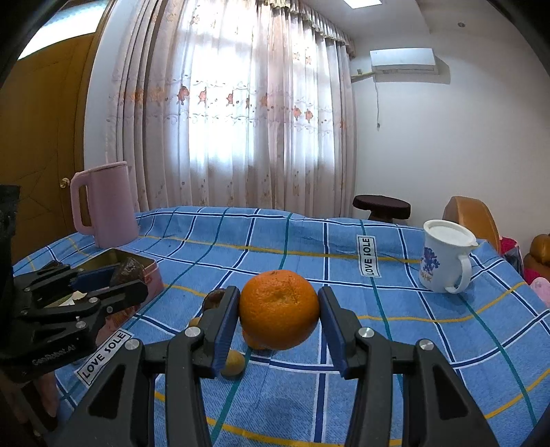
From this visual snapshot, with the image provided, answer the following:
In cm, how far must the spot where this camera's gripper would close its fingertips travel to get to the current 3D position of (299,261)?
24.4

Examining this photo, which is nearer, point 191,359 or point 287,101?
point 191,359

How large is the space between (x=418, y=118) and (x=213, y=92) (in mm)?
2081

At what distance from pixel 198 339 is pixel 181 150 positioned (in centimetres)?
121.4

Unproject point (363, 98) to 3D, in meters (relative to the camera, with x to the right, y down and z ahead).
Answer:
(1.039, -1.683, 2.001)

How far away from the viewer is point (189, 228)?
475 millimetres

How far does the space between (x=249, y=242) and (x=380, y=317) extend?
28.5cm

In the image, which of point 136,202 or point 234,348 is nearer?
point 234,348

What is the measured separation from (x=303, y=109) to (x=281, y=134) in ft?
1.330

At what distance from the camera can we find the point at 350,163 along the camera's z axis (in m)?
2.213

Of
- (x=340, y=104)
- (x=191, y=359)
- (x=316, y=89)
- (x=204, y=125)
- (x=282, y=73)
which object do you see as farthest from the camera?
(x=340, y=104)

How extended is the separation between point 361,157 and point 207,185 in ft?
6.163

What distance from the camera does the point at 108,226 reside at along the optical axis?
0.409 m

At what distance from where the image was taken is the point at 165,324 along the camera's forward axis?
215 millimetres

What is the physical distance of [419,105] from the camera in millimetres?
1585

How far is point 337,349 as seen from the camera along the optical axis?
7.5 centimetres

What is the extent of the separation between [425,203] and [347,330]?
8.071 ft

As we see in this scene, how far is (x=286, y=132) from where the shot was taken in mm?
1517

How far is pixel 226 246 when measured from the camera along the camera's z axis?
42.4cm

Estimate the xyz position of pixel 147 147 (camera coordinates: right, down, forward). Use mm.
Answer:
(-701, -482, 909)

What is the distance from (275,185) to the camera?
1.566m

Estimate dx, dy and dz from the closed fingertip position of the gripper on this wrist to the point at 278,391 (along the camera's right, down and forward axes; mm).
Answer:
(0, 97, 17)

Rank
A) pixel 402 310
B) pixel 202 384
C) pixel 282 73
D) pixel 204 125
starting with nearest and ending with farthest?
pixel 202 384 < pixel 402 310 < pixel 204 125 < pixel 282 73

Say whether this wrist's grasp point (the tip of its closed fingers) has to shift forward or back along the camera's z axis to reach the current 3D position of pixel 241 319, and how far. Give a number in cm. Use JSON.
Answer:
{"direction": "back", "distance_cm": 2.3}

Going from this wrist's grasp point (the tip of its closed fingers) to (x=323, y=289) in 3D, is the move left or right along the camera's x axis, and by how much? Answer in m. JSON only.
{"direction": "right", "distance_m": 0.024}

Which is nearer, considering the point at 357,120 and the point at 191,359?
the point at 191,359

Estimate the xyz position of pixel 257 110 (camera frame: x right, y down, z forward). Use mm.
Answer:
(-141, -898, 1305)
